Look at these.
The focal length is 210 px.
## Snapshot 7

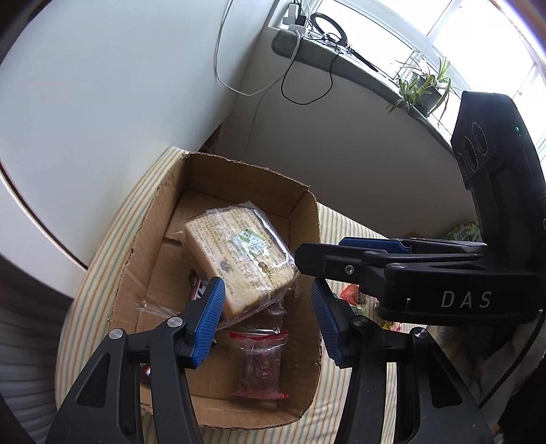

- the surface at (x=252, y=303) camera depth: 172 millimeters
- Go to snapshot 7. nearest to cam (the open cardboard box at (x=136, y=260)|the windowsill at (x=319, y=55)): the open cardboard box
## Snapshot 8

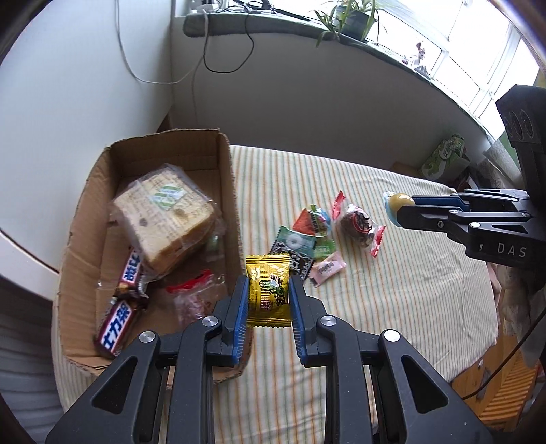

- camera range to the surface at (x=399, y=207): 133 millimeters
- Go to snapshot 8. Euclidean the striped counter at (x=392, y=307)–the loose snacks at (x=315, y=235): 141 millimeters
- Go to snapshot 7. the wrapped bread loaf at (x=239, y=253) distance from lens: 198 millimeters
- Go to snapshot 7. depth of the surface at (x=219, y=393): 155 millimeters
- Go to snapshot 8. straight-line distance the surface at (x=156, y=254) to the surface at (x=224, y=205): 98 millimeters
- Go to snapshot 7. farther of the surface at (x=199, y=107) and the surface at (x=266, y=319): the surface at (x=199, y=107)
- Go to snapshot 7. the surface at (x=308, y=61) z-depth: 430 millimeters
